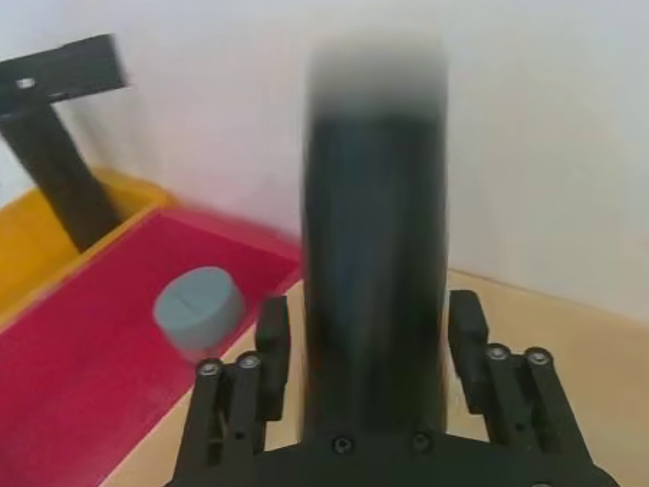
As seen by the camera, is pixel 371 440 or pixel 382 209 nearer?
pixel 371 440

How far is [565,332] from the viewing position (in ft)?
0.911

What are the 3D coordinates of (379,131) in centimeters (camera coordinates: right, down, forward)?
(1.5, -3.0, 14.7)

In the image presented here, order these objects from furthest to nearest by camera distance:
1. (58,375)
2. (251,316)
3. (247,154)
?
(58,375) → (247,154) → (251,316)

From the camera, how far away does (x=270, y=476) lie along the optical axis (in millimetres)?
112

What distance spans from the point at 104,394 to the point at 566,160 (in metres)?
0.354

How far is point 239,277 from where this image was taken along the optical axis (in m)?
0.431

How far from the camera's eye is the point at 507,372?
14.6 cm

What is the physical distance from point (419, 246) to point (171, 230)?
34.2cm

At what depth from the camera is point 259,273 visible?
1.338ft

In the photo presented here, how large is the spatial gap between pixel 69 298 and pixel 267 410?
32.1cm

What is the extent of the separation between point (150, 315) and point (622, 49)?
1.305ft

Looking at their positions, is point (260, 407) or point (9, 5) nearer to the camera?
point (260, 407)

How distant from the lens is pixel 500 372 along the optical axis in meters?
0.147

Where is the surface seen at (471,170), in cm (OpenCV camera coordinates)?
(6.9, -3.4, 26.1)

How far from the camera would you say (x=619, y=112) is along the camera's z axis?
193mm

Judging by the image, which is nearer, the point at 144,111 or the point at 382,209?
the point at 382,209

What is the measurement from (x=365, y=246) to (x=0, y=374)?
0.344m

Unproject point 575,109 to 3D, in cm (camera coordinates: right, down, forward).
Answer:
(9.4, -5.0, 20.5)

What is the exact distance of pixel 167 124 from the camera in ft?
1.405

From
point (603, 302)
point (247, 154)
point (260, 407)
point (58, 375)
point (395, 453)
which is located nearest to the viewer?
point (395, 453)

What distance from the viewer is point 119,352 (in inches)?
17.59
